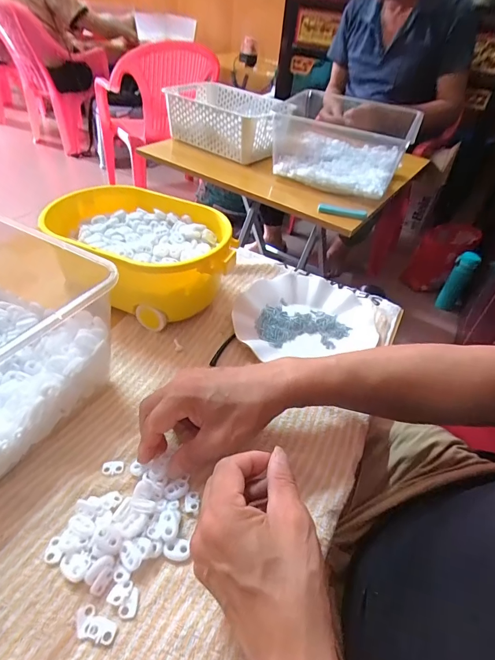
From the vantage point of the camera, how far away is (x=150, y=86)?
1325mm

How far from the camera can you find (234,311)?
0.480 m

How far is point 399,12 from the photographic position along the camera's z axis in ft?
3.824

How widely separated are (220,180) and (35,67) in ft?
5.565

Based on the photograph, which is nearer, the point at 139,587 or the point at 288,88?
the point at 139,587

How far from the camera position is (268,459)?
0.938ft

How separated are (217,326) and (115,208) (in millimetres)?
228

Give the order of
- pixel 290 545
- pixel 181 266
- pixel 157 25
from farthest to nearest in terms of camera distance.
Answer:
pixel 157 25 → pixel 181 266 → pixel 290 545

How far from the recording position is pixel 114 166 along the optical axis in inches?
74.77

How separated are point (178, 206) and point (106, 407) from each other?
0.947ft

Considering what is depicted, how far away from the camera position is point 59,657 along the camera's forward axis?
248 millimetres

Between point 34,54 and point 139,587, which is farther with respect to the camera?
point 34,54

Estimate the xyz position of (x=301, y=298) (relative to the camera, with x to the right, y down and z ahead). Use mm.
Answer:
(78, -45, 536)

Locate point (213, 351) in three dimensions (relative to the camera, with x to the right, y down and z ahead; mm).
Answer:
(-42, 27, 461)

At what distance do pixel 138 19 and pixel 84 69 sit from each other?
0.594m

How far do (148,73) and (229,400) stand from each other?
1426mm

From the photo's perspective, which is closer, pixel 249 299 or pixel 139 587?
pixel 139 587

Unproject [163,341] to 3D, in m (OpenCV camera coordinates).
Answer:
(-0.104, 0.014, 0.462)

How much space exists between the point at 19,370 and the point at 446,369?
0.413m

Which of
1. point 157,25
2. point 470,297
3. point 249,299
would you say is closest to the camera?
point 249,299

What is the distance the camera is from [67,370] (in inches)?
13.05

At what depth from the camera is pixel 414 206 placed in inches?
72.96

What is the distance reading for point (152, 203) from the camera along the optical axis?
0.529m
